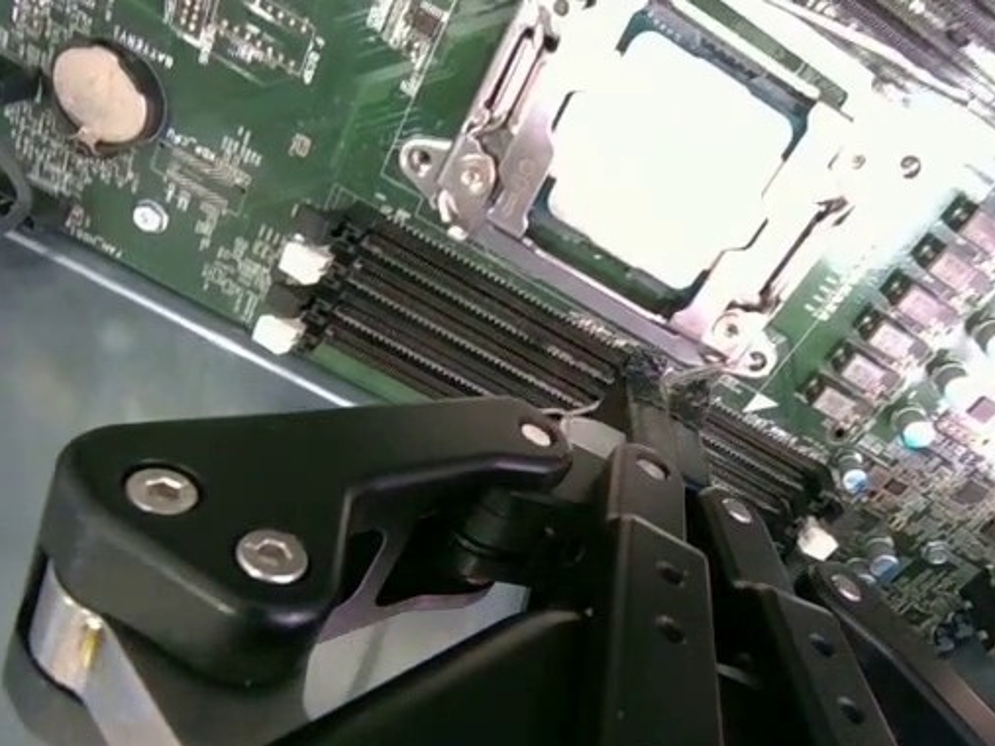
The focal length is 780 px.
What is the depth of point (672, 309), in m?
0.19
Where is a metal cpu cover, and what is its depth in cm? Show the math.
Pixel: (495, 177)
Edge pixels: (489, 70), (818, 259)
Apparent span = √((818 − 489)² + (259 − 70)²) = 379 px
Physical span ≈ 8.3 cm
Depth = focal length × physical span / apparent span = 780 × 8.3 / 379 = 17.1 cm
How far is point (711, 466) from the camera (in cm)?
21.4
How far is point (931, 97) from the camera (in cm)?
16.2
